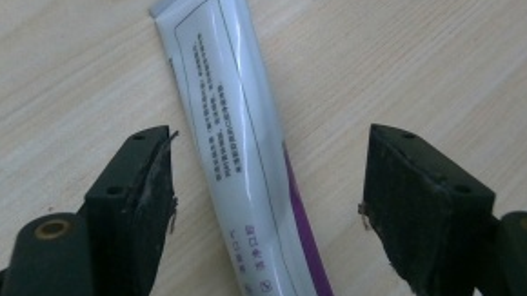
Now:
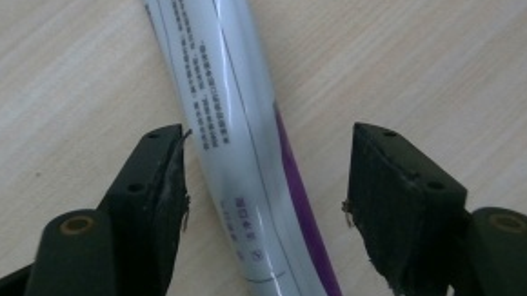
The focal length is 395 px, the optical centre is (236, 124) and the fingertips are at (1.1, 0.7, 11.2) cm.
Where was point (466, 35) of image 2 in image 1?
[454, 99]
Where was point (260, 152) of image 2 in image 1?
[269, 179]
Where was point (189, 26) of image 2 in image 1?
[209, 70]
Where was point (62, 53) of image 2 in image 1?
[90, 97]
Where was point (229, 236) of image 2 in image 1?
[237, 269]
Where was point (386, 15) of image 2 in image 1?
[381, 79]
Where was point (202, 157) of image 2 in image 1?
[213, 188]
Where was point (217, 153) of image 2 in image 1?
[229, 182]
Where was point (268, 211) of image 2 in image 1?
[277, 241]
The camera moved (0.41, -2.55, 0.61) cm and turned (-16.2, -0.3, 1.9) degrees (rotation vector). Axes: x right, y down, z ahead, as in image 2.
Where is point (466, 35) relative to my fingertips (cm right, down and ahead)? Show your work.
Match in image 1: (454, 99)
Lens distortion: small
Without the rotation = (454, 99) rotated by (16.2, 0.3, -1.9) degrees = (468, -27)
Shift in y = -27 - 35 = -62 px
Pixels from centre = -27 - 124 = -151 px
Depth = (focal length * move down - pixels from centre * move ahead) / shift = (395 * (-2.55) - (-151) * 0.61) / (-62) = (-1007.25 - (-92.11)) / (-62) = -915.14 / (-62) = 14.8 cm
Right of the camera = (x - centre x) * depth / focal length = (466 - 236) * 14.8 / 395 = 8.6 cm
Down from the camera = (y - centre y) * depth / focal length = (35 - 124) * 14.8 / 395 = -3.3 cm
Offset = (right, down, depth) - fingertips = (8.6, -3.3, 14.8) - (1.1, 0.7, 11.2) = (7.5, -4.0, 3.6) cm
Between the fingers? no
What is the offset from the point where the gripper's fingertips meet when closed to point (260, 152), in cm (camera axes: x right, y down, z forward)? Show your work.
Match in image 1: (269, 179)
Lens distortion: small
Without the rotation = (269, 179) rotated by (16.2, 0.3, -1.9) degrees = (271, 65)
Shift in y = 65 - 152 = -87 px
Pixels from centre = 65 - 124 = -59 px
Depth = (focal length * move down - pixels from centre * move ahead) / shift = (395 * (-2.55) - (-59) * 0.61) / (-87) = (-1007.25 - (-35.99)) / (-87) = -971.26 / (-87) = 11.2 cm
Right of the camera = (x - centre x) * depth / focal length = (260 - 236) * 11.2 / 395 = 0.7 cm
Down from the camera = (y - centre y) * depth / focal length = (152 - 124) * 11.2 / 395 = 0.8 cm
Offset = (right, down, depth) - fingertips = (0.7, 0.8, 11.2) - (1.1, 0.7, 11.2) = (-0.4, 0.1, 0.0) cm
Between the fingers? yes
